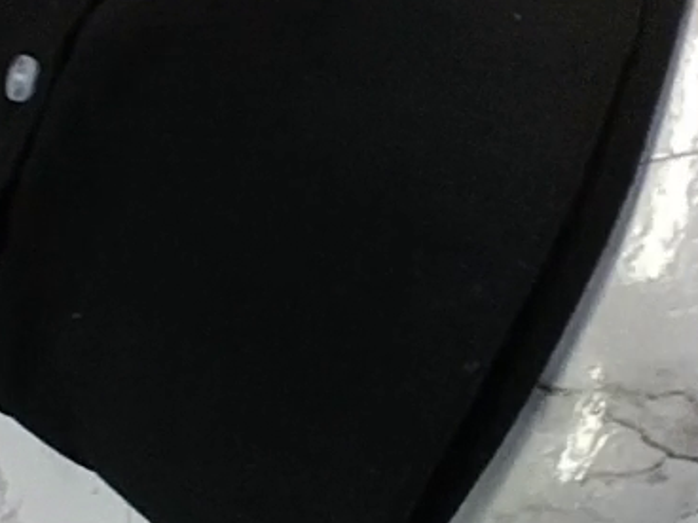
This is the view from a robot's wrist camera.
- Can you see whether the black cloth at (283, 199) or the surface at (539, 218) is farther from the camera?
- The black cloth at (283, 199).
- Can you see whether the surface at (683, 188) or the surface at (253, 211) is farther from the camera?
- The surface at (253, 211).
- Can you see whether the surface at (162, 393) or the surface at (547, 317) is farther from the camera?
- The surface at (162, 393).
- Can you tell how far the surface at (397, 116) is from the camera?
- 12.6 cm.
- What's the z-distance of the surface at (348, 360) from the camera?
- 12.6 cm.
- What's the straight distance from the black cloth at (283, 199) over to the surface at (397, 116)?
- 2.9 cm.
